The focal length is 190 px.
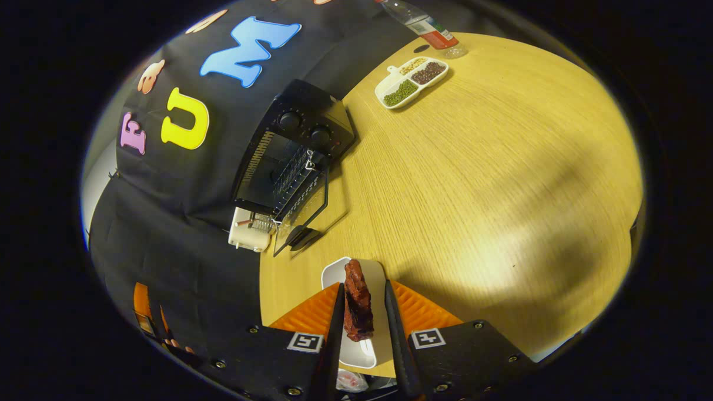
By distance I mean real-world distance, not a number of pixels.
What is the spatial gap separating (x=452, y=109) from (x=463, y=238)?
0.182 m

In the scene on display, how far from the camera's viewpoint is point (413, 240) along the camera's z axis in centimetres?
18.6

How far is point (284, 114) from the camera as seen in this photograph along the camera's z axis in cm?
27.0

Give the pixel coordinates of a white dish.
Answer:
(335, 275)

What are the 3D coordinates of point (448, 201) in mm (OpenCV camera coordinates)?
(89, 1, 167)

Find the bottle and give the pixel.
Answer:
(420, 23)

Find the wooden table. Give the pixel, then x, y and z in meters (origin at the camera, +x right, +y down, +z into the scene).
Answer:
(482, 184), at (0.112, -0.017, 0.142)

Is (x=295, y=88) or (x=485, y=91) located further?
(x=295, y=88)

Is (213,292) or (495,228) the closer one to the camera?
(495,228)

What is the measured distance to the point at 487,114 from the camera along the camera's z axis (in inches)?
5.93

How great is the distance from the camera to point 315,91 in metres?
0.379

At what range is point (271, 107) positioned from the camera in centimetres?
25.1

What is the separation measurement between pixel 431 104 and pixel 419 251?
0.230 metres

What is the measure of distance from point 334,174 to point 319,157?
0.185ft

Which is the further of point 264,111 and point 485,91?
point 264,111

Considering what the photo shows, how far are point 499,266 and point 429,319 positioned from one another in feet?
0.253

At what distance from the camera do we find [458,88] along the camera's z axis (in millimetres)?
194

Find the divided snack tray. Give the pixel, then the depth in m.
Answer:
(411, 81), 0.259 m

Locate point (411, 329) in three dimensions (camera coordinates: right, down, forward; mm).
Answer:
(27, 72, 71)

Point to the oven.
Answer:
(294, 161)

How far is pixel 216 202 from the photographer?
32.96 inches

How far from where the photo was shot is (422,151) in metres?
0.216
